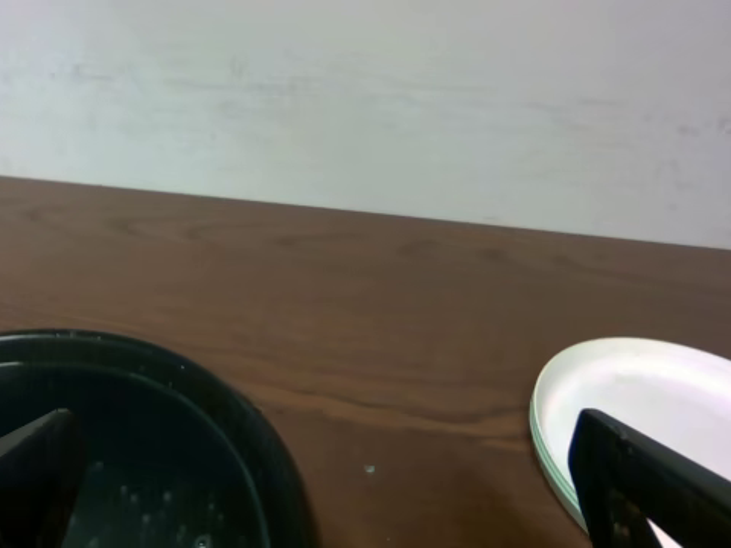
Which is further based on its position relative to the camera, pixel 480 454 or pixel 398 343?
pixel 398 343

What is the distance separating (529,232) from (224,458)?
45.0cm

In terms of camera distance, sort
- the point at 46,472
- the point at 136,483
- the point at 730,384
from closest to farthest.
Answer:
the point at 46,472
the point at 136,483
the point at 730,384

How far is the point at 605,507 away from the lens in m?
0.089

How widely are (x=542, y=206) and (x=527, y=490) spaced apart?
14.78 inches

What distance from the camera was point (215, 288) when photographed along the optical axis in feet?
1.466

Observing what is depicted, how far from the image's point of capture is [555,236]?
23.58 inches

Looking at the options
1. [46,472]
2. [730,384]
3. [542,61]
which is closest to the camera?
[46,472]

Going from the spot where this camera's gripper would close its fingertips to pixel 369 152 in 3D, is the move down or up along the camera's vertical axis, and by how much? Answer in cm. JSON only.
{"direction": "up", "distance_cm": 17.5}

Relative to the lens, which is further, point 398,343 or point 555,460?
point 398,343

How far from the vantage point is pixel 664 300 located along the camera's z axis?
49.4 centimetres

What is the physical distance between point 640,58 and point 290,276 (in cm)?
40.5

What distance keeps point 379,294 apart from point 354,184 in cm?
18.8

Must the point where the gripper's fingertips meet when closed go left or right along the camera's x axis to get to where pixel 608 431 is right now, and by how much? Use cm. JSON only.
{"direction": "right", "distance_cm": 5.1}

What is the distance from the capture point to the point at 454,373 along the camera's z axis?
37.6 cm

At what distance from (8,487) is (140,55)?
1.951ft

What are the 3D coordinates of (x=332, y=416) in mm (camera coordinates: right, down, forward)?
(-22, 94, 327)

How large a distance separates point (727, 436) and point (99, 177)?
0.694 metres

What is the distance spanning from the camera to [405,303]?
0.453 metres

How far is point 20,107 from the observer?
0.591 m

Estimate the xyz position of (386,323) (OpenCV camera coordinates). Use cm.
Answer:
(1.6, 4.2, 42.2)

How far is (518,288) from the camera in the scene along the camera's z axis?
0.491 m

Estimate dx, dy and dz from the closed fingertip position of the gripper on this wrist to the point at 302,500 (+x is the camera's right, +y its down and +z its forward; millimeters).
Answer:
(-25, 87, 169)

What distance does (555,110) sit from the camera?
1.763ft

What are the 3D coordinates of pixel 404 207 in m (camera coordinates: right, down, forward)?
(0.046, -0.080, 0.606)

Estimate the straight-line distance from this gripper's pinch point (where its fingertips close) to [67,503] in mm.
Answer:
48

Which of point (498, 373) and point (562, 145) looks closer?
point (498, 373)
